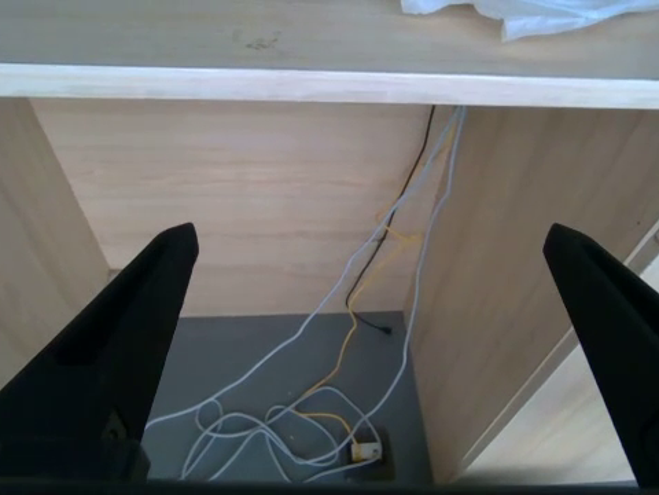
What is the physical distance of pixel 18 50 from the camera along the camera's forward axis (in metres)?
0.223

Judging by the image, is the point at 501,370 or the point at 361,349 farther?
the point at 361,349

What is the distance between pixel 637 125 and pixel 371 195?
566mm

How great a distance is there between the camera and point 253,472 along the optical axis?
990mm

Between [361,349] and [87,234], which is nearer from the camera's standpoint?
[87,234]

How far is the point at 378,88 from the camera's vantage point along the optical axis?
228 millimetres

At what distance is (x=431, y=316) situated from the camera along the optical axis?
0.973 metres

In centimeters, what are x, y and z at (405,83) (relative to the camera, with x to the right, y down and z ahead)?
(3.8, -8.1, 22.7)

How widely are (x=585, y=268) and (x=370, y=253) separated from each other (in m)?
0.941

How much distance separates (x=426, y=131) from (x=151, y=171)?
51.1 cm

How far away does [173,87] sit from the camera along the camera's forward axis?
22.0cm

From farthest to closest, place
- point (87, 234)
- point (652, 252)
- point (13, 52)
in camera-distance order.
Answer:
1. point (87, 234)
2. point (652, 252)
3. point (13, 52)

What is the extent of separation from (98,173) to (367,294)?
657 mm

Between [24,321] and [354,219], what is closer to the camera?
[24,321]

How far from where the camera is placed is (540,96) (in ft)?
0.776

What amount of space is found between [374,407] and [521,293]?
575 mm

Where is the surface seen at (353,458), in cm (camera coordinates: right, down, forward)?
(5.5, 46.2, 99.2)

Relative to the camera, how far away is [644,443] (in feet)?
0.289

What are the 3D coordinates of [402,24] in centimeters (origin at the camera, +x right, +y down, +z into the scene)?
(4.5, -13.6, 28.0)

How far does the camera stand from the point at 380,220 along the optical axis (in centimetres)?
98.5

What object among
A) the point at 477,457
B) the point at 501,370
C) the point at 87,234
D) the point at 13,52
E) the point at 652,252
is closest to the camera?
the point at 13,52

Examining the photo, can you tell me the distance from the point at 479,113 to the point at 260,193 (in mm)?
434

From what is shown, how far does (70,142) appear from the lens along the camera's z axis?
80.8 centimetres
